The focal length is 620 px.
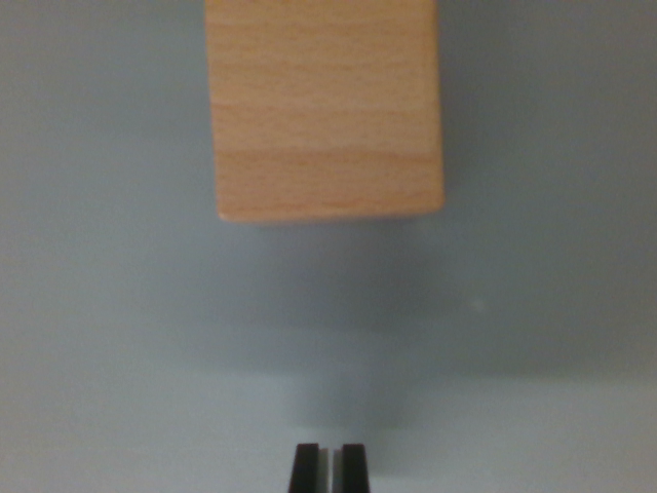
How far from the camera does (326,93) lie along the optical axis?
4.68 inches

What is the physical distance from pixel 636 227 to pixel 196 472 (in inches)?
5.09

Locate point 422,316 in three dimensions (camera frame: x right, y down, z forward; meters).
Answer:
(0.023, 0.016, 0.162)

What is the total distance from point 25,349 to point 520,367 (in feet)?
0.420

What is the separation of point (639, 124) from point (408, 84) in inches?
2.92

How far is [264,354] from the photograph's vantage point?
0.163 meters

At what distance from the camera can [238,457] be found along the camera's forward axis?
16.4cm

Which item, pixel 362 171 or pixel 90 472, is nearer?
pixel 362 171

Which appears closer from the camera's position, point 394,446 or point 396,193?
point 396,193

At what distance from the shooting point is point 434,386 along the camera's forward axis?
0.533 ft

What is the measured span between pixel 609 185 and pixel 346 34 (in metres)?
0.082

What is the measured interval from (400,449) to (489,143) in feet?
0.269

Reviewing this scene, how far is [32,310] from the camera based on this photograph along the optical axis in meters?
0.164

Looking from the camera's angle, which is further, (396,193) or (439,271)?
(439,271)

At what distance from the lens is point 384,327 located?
0.532ft

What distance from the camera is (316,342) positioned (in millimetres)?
163

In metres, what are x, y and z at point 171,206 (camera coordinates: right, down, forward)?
(-0.041, -0.012, 0.162)

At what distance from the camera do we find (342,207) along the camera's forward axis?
12.0 cm

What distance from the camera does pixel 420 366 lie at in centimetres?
16.2

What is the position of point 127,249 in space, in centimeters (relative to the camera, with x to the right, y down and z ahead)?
(-5.3, -0.1, 16.2)

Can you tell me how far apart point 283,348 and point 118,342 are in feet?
0.141
